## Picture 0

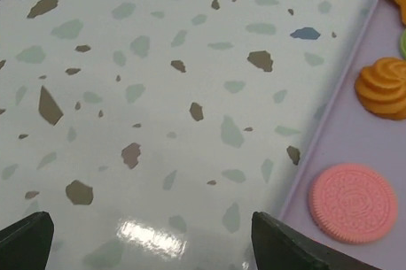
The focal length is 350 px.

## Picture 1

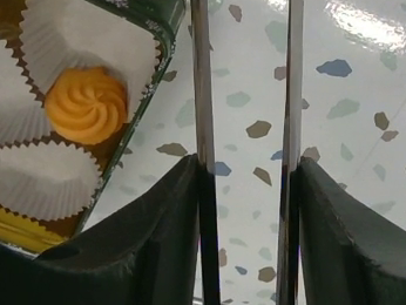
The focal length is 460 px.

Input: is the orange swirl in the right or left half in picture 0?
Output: Right
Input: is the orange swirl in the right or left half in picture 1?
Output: Left
